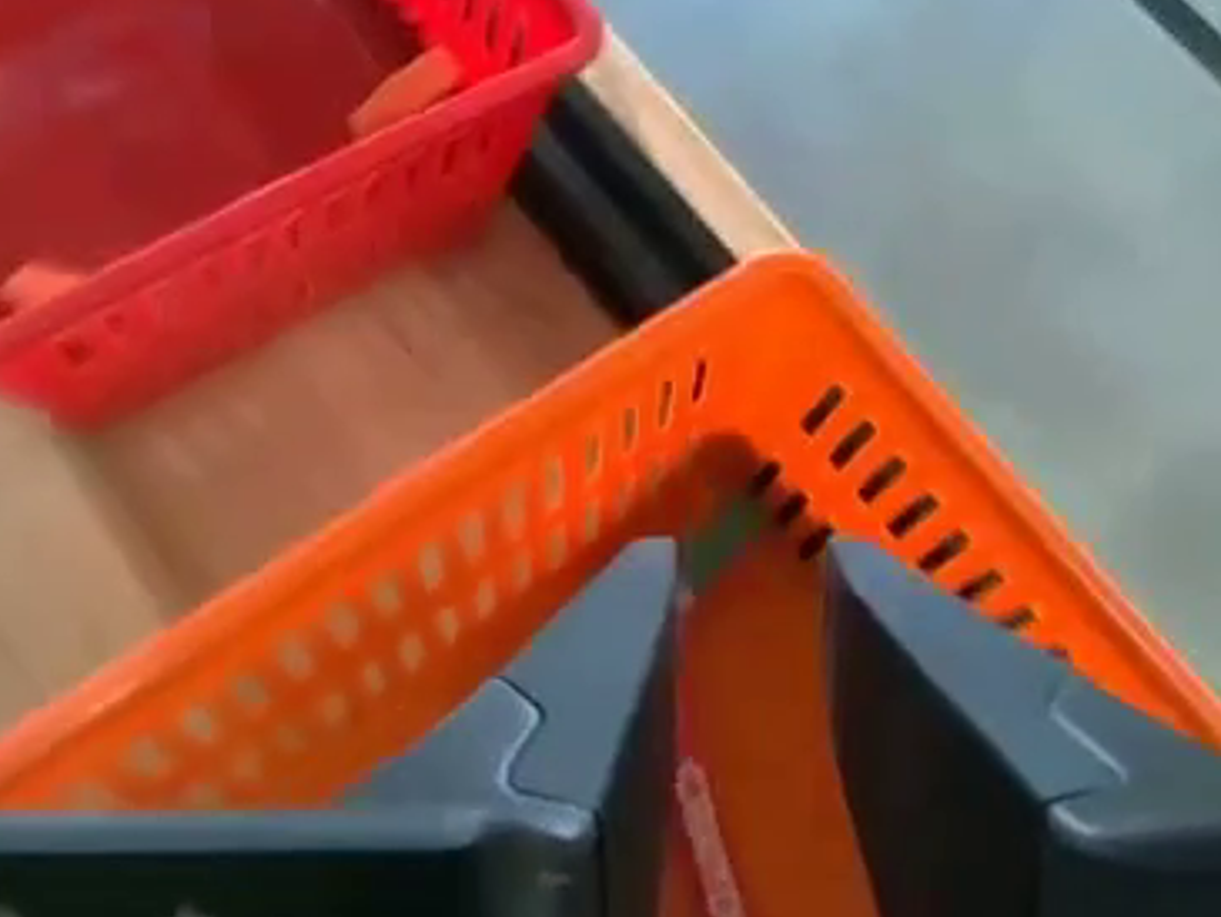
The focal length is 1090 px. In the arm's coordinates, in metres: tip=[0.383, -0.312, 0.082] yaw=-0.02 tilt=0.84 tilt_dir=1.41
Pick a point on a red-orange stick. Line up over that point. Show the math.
Red-orange stick: at (700, 831)
Where the gripper would land: (645, 728)
Offset right in the image ≈ 0.009 m
Offset up in the image ≈ -0.016 m
Image right, in the arm's axes = (cos(yaw), sin(yaw)) = (cos(-0.02), sin(-0.02)) = (1.000, -0.020)
Image up, in the arm's axes = (-sin(yaw), cos(yaw)) = (0.020, 1.000)
Move = offset right · image right + offset up · image up = 0.009 · (1.000, -0.020) + (-0.016) · (0.020, 1.000) = (0.009, -0.016) m
New position = tip + move = (0.383, -0.312) + (0.009, -0.016) = (0.392, -0.328) m
Distance to move = √(0.009² + (-0.016)²) = 0.018 m
Lined up to begin with (within 0.02 m)? 0.018 < 0.02, so yes
